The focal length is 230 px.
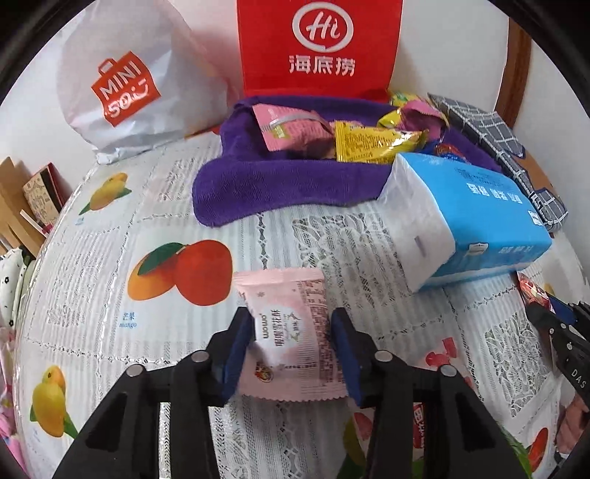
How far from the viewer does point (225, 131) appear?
185 mm

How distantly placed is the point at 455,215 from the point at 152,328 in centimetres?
19.1

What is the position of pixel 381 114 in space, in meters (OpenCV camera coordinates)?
(0.143, -0.223, 0.285)

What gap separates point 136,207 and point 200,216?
88mm

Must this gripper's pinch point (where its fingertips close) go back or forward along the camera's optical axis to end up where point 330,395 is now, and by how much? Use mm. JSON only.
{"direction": "back", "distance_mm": 34}

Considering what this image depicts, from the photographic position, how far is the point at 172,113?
22.8 cm

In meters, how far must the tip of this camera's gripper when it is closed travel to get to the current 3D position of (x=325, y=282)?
0.030

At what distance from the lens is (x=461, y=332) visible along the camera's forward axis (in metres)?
0.116

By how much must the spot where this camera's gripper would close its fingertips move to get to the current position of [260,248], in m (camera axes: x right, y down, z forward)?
(-0.021, -0.040, 0.025)

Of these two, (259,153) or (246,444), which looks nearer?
(246,444)

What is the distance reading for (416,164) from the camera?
0.124m

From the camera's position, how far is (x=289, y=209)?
17.7 cm

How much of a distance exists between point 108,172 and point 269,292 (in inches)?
12.20

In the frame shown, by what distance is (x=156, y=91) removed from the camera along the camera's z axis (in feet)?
0.626

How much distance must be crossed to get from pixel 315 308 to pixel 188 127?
0.302 meters

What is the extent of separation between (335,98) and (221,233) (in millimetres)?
272

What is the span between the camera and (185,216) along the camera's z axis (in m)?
0.174

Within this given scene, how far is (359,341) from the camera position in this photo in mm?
86

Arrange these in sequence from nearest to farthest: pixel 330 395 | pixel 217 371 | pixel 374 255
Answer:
pixel 217 371 → pixel 330 395 → pixel 374 255

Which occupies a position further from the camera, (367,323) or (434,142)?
(434,142)

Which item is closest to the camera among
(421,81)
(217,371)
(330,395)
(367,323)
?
(217,371)

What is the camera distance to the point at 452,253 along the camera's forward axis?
3.67 inches

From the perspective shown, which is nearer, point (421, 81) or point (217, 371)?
point (217, 371)

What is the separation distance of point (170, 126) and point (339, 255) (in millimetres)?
284

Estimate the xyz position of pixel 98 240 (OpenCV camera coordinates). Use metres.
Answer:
(-0.186, -0.015, 0.161)

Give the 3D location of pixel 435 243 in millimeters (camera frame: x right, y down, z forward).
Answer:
(81, -7, 108)

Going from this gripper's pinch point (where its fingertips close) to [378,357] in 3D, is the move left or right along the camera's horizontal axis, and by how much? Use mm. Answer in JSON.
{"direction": "right", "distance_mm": 33}
